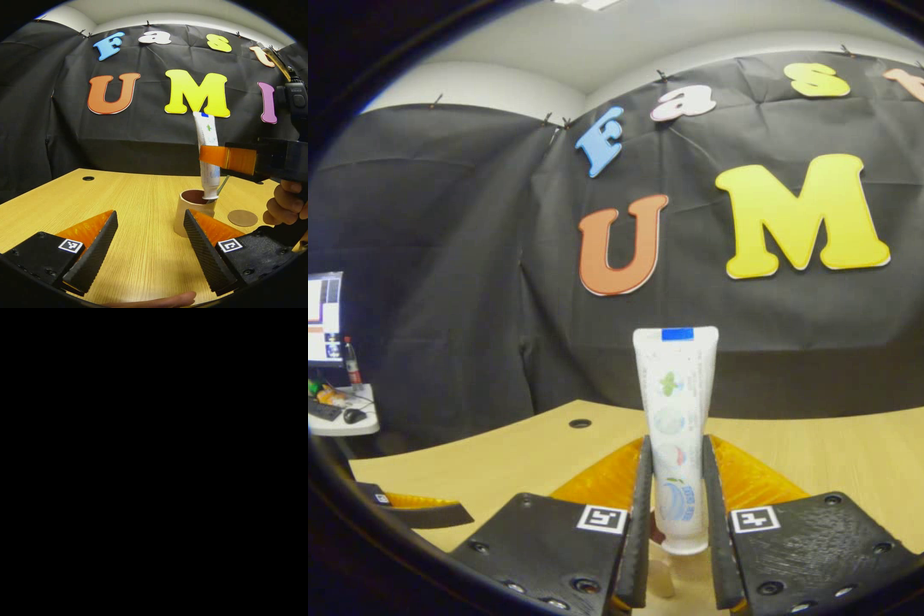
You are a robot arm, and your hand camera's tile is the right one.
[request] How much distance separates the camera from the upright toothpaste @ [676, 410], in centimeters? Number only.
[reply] 11.3
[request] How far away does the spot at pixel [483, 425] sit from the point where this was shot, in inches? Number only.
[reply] 29.3
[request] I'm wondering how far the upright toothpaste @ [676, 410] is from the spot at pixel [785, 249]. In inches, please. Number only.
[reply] 20.8
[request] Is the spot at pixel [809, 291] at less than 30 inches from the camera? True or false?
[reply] True
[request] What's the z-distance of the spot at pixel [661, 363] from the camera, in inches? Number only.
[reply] 4.4
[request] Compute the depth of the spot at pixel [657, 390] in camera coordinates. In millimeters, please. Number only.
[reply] 115
